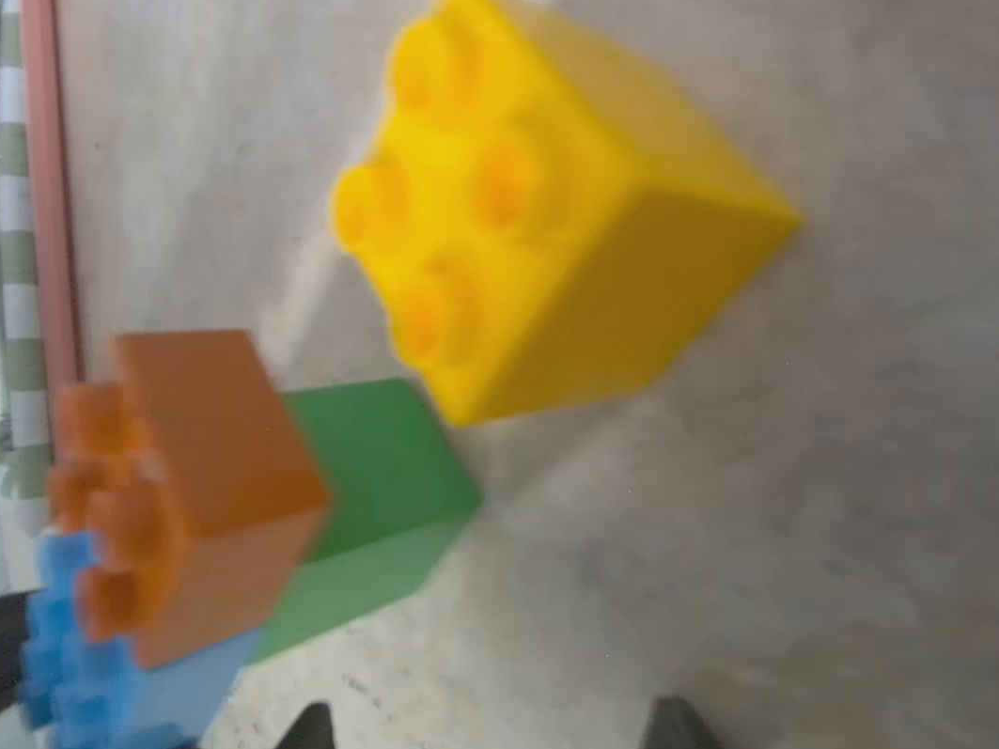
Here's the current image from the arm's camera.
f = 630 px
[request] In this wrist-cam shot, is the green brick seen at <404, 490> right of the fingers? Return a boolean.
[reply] False
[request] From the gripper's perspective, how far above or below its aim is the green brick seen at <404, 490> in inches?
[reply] Up by 0.8 inches.
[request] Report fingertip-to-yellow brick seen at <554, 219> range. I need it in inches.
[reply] About 2.9 inches.
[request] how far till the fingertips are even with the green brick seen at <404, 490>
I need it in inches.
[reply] About 1.0 inches.
